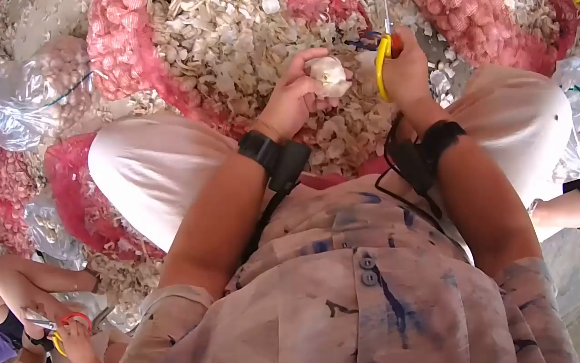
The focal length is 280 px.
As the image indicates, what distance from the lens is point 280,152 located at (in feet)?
1.21

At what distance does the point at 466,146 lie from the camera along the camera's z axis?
0.29 metres

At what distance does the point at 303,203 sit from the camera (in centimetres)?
37.1

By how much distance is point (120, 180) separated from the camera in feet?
1.11

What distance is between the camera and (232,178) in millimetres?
349

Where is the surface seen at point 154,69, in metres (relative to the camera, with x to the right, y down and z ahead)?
(-0.314, -0.255, 0.556)

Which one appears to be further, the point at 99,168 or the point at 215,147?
the point at 215,147

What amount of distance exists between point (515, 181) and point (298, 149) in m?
0.30

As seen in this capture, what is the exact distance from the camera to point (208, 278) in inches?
11.73

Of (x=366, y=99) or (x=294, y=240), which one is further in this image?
(x=366, y=99)

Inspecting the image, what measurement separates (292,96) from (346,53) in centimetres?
32.1

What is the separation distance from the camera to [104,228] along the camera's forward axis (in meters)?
0.79

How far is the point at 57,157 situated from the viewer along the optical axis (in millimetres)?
830

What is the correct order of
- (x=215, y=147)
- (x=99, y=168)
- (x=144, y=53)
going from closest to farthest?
(x=99, y=168) < (x=215, y=147) < (x=144, y=53)

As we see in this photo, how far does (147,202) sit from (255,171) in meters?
0.16

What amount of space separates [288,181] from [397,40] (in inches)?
10.81

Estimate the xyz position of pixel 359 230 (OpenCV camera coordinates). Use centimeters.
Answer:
(7.2, 5.1, 28.0)

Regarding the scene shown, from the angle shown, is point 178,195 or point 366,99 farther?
point 366,99

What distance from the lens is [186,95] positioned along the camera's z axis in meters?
0.65

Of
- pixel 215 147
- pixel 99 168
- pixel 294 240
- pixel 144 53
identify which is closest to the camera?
pixel 294 240

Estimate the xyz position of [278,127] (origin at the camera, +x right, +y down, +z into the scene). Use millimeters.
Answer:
(-16, -72, 369)

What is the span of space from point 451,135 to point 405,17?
1.770 ft

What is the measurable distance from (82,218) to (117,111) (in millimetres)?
423
